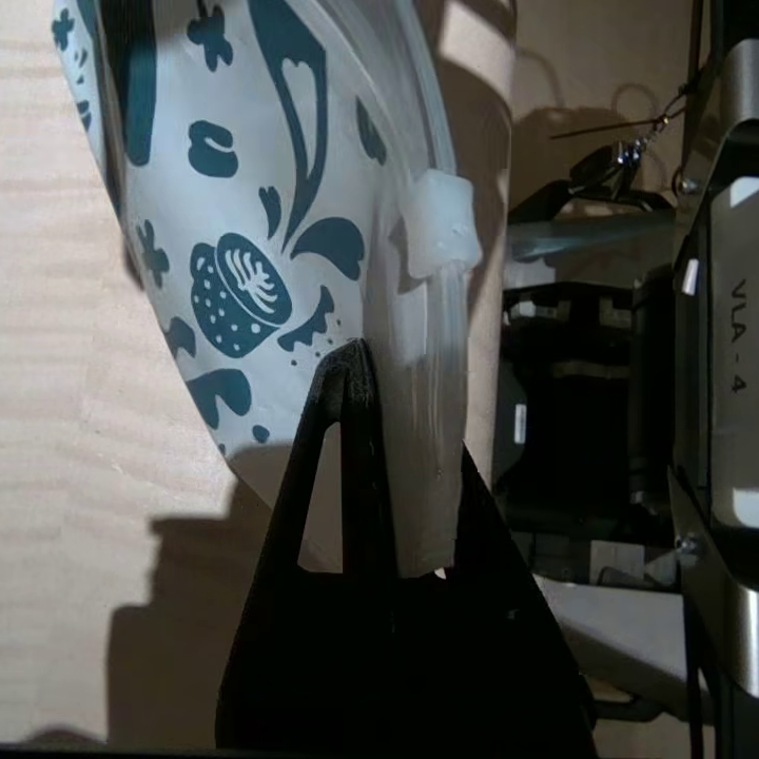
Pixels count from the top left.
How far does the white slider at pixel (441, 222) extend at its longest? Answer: 1.2 centimetres
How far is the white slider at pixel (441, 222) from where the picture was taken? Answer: 8.1 centimetres
